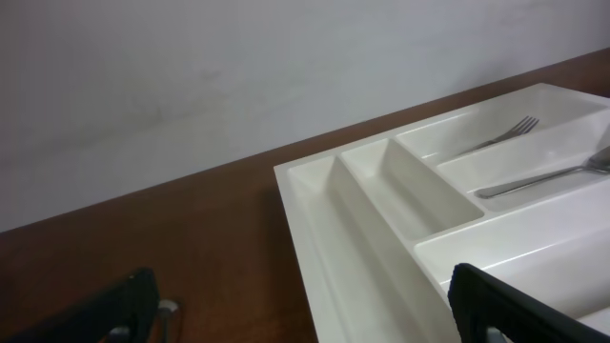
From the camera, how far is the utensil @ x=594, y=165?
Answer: 36.2 cm
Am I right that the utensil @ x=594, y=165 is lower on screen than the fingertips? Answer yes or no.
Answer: No
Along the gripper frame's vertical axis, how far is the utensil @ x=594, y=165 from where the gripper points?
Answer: 8.0 cm down
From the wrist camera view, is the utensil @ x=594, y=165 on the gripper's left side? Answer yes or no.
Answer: No
